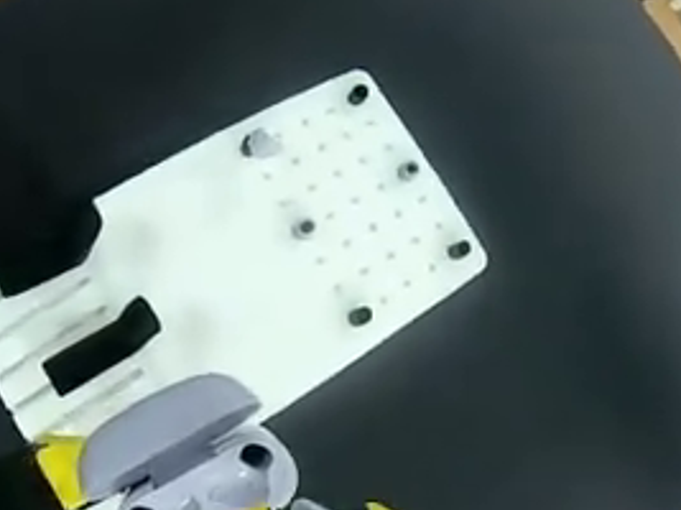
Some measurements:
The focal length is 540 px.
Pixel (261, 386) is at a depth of 29.1 centimeters.
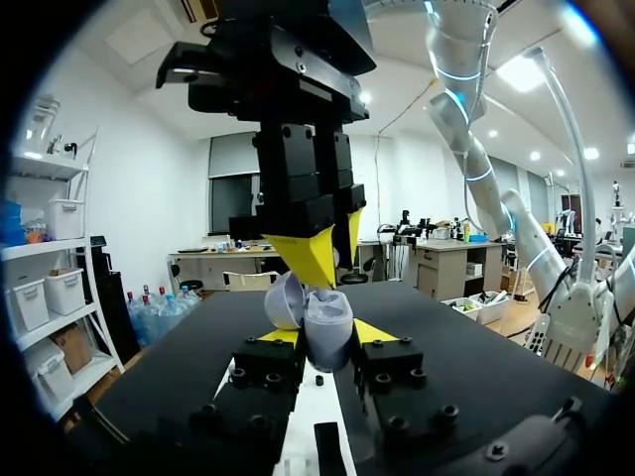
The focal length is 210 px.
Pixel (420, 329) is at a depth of 36.4 centimeters.
